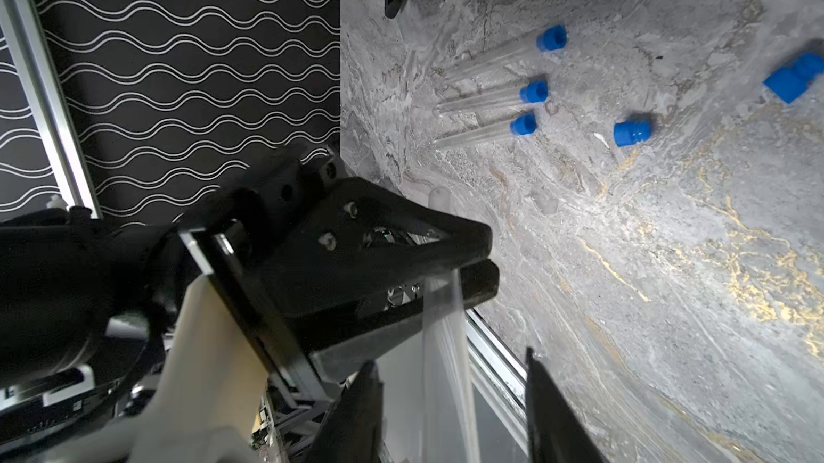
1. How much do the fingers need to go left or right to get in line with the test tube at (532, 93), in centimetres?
right 5.9 cm
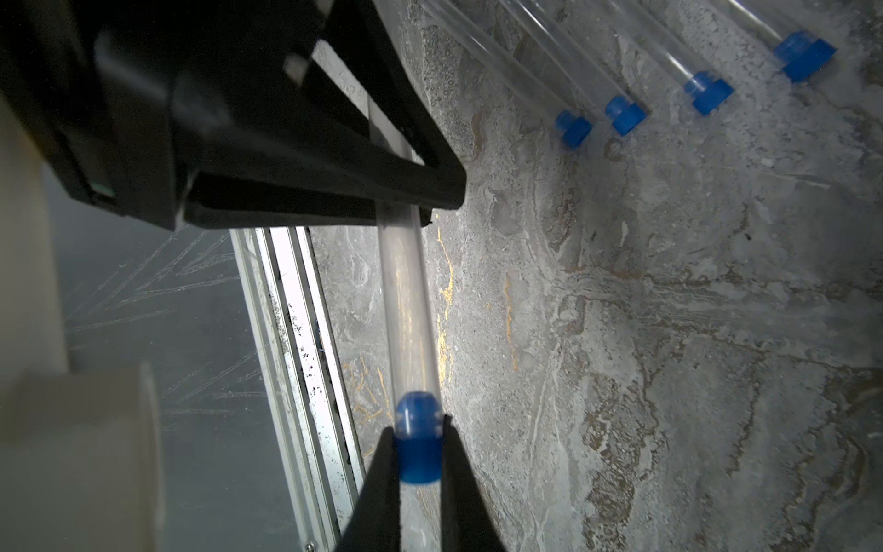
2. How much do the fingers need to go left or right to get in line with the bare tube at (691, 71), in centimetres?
right 15.7 cm
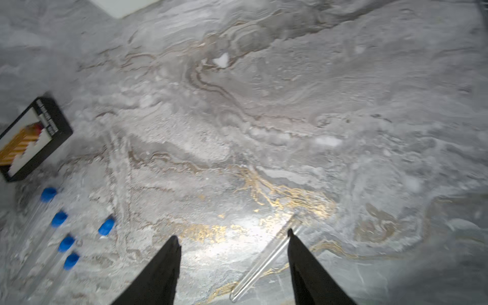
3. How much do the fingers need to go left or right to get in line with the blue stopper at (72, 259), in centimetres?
left 28.0 cm
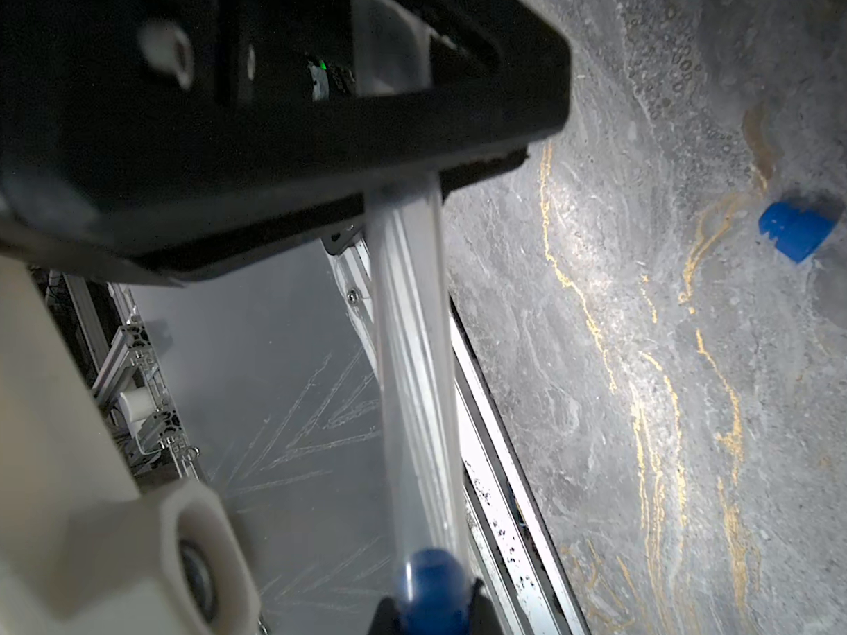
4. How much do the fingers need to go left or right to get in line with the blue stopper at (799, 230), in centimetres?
right 12.3 cm
